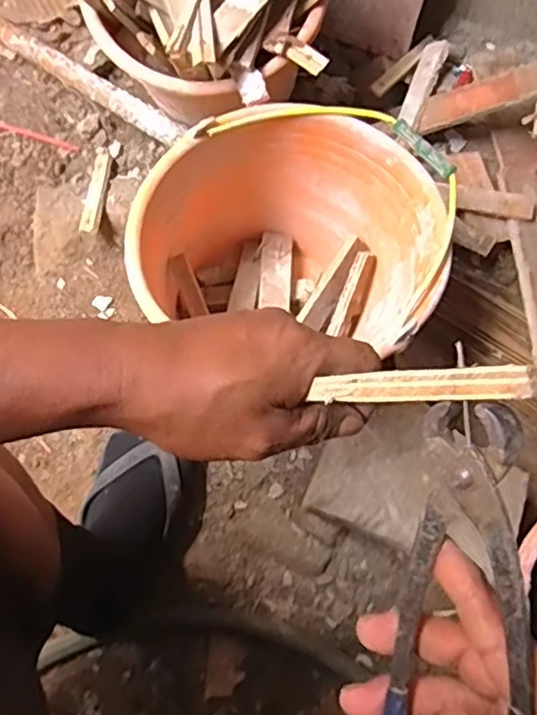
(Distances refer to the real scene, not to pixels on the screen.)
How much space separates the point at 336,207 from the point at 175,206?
213mm

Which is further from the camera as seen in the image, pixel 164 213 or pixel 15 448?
pixel 15 448

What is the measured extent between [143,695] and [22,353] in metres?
0.605

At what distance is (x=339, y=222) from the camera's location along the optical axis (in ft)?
2.544

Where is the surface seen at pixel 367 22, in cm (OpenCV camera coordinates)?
(14.7, -49.9, 89.7)

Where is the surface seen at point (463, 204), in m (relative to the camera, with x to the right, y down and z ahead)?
(0.267, -0.211, 0.853)

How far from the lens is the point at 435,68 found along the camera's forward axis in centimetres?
89.1

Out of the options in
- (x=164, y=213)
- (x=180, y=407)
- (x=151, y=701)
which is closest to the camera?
(x=180, y=407)

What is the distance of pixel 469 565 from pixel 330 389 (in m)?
0.089

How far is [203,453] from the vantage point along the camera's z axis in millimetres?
281

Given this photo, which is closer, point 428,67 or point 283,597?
point 283,597

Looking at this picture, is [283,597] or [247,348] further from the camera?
[283,597]

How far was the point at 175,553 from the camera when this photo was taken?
759 mm

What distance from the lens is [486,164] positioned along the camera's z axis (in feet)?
2.949

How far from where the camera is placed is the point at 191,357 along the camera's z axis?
272 mm

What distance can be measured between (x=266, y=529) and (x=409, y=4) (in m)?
0.738

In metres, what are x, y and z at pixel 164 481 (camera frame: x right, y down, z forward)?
(-0.115, 0.135, 0.715)

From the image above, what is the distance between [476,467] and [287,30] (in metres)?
0.578

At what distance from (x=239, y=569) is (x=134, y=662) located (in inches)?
5.93

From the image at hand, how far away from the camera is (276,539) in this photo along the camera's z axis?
76.8cm

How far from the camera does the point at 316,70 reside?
66.3 cm

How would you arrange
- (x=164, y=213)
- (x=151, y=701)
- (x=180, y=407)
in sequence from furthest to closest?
(x=151, y=701) → (x=164, y=213) → (x=180, y=407)

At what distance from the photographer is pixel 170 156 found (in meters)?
0.595
